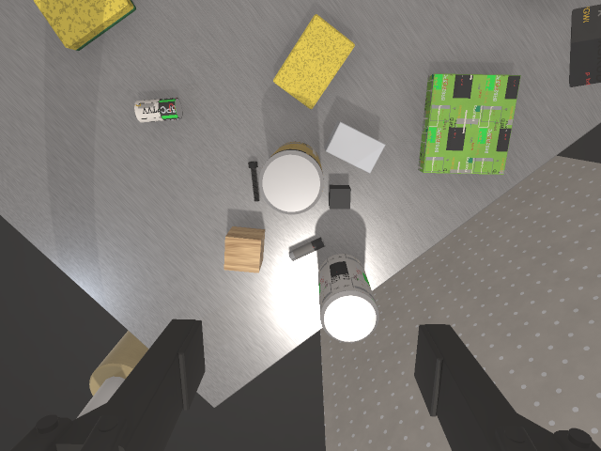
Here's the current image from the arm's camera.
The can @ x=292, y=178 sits 0.38m from the camera.
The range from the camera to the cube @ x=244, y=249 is 0.48m.
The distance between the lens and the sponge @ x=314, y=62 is 0.43m.
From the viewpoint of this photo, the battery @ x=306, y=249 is 0.51m away.
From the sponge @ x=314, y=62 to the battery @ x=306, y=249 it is 0.23m.
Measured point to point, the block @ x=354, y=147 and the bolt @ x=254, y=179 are 0.14m apart.
